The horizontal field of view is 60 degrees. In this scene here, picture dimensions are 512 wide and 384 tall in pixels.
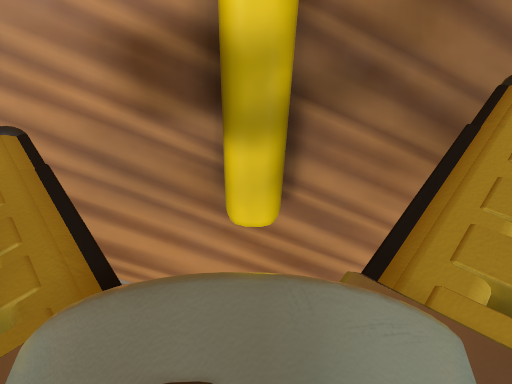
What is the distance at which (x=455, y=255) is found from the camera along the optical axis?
6.5cm

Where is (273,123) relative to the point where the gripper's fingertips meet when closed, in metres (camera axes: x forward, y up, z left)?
(0.023, 0.010, -0.005)

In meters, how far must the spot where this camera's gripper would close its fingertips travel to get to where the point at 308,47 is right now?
0.045

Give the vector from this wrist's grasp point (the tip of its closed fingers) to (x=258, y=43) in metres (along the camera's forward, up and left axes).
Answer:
(0.004, 0.029, -0.001)

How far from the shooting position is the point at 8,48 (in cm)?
14.3

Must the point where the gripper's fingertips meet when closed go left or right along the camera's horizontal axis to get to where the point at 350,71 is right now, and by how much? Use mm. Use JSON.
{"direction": "right", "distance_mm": 31}

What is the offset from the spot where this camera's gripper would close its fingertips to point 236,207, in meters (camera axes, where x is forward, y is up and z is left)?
(0.051, -0.017, 0.008)

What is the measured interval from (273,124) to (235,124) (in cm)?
1.2

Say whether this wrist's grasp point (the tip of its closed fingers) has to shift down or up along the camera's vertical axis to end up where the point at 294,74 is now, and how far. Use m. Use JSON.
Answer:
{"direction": "up", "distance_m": 0.028}

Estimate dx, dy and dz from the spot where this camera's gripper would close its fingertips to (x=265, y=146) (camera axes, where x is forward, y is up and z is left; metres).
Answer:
(0.029, 0.004, -0.003)

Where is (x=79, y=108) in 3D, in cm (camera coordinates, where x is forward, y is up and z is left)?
(15.9, 3.0, 6.3)

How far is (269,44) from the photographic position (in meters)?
0.122

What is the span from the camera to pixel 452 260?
0.065 m

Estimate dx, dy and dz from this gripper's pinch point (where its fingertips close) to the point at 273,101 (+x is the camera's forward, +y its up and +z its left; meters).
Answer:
(0.017, 0.016, -0.005)

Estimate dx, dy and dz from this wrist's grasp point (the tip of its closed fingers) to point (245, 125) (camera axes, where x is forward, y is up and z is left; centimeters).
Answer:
(2.3, 1.0, 0.3)

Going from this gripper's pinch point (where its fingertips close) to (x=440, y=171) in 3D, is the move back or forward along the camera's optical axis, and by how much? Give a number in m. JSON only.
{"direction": "back", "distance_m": 0.036}

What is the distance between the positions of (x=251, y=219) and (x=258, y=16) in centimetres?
7.9

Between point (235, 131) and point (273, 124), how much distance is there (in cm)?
1.3

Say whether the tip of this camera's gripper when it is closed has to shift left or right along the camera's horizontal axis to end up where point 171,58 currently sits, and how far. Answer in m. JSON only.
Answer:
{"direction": "left", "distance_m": 0.028}

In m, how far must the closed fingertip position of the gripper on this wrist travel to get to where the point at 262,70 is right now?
0.025
